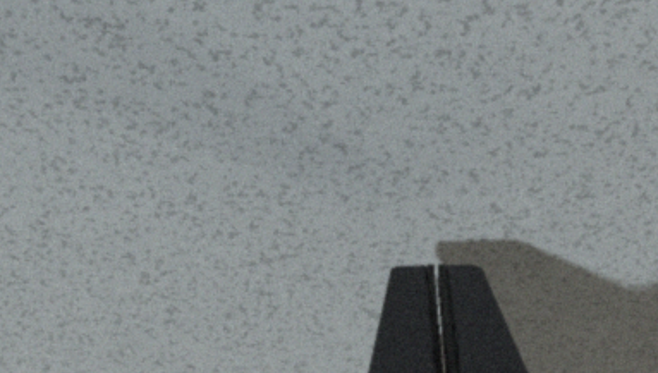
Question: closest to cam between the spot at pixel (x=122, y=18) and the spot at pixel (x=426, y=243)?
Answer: The spot at pixel (x=122, y=18).

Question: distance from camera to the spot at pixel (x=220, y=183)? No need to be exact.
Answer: 156 mm.

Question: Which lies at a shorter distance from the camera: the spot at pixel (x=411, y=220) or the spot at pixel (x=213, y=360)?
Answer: The spot at pixel (x=411, y=220).

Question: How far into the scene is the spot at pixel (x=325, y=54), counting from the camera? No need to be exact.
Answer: 134 mm.

